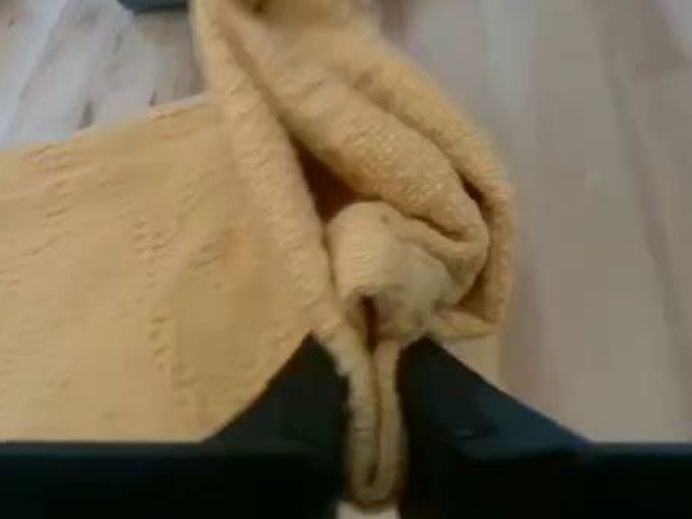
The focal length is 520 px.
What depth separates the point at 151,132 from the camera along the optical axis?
0.743ft

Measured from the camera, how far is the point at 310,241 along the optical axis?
9.7 cm

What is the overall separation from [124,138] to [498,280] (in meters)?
0.186

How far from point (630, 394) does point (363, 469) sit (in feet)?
0.307

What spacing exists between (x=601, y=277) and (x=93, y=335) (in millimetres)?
171

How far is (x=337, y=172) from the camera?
0.343 ft

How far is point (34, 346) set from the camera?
0.187 m

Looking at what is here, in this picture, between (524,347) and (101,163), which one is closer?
(524,347)

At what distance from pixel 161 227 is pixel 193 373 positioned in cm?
6.5

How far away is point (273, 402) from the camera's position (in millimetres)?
68

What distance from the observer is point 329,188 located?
4.18 inches

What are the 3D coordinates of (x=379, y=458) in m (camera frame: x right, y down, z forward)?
(0.005, 0.031, 0.081)

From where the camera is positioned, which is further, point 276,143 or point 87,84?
point 87,84

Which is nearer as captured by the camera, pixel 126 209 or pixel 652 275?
pixel 652 275

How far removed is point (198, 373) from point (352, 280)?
98 millimetres

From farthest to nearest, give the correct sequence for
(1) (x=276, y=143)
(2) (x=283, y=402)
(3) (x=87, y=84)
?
(3) (x=87, y=84), (1) (x=276, y=143), (2) (x=283, y=402)

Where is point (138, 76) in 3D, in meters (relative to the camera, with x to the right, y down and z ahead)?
(-0.115, -0.101, 0.277)

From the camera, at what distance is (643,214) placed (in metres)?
0.166

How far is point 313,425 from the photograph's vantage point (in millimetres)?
63

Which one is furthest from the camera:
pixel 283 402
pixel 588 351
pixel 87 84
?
pixel 87 84

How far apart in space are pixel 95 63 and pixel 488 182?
281mm

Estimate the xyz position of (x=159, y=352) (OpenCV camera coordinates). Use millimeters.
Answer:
(-64, 32, 174)

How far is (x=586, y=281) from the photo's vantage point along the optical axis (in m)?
0.159
